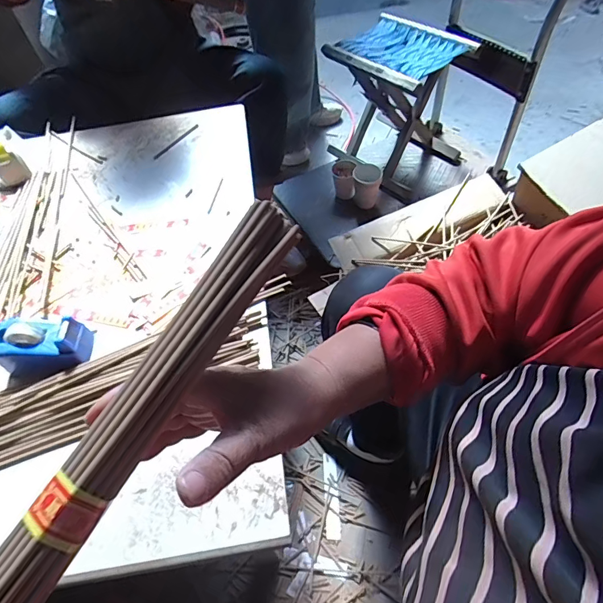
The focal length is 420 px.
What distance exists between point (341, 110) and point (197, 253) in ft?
3.715

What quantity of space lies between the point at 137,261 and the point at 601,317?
569 mm

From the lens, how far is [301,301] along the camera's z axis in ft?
3.512

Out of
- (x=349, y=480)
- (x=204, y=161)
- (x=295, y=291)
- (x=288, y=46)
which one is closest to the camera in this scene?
(x=204, y=161)

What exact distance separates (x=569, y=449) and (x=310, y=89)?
1378 millimetres

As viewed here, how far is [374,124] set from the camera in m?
1.379

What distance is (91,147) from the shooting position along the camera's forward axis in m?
0.807

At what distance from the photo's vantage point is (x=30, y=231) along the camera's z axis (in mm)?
671

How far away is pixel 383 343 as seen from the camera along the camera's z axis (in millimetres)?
289

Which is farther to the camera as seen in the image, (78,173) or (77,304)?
(78,173)

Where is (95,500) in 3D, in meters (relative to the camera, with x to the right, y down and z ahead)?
(-0.095, 0.092, 0.195)

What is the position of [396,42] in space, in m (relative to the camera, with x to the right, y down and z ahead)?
(0.235, -0.636, 1.023)

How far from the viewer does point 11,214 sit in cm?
69.7

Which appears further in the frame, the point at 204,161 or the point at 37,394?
the point at 204,161

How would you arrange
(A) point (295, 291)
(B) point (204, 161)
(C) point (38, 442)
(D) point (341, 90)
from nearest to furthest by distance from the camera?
(C) point (38, 442)
(B) point (204, 161)
(A) point (295, 291)
(D) point (341, 90)

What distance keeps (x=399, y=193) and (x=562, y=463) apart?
0.986 m

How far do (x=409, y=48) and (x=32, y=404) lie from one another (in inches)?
42.09

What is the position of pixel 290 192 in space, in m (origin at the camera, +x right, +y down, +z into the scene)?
(-0.029, -0.299, 1.146)

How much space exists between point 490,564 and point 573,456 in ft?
0.248

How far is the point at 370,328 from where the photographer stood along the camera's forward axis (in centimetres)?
29.8

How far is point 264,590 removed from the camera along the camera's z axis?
2.400 feet

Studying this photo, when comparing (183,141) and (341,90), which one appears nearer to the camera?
(183,141)

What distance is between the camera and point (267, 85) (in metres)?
0.885
